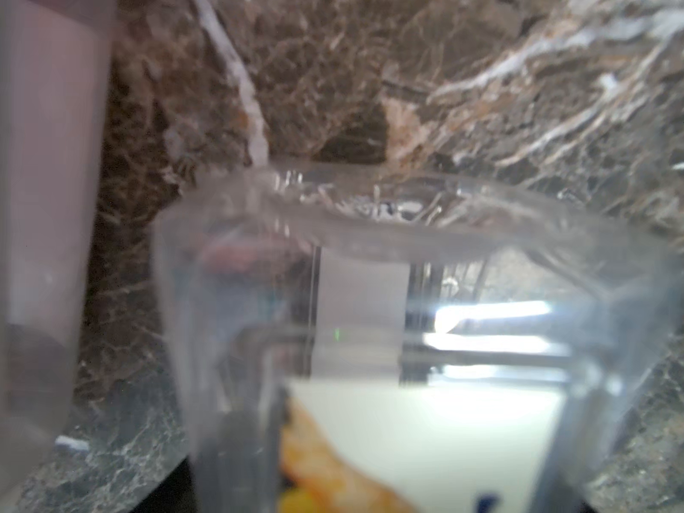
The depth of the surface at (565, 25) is 2.6 in.
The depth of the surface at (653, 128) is 2.9 in.
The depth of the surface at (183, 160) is 3.1 in.
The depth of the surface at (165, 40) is 2.8 in.
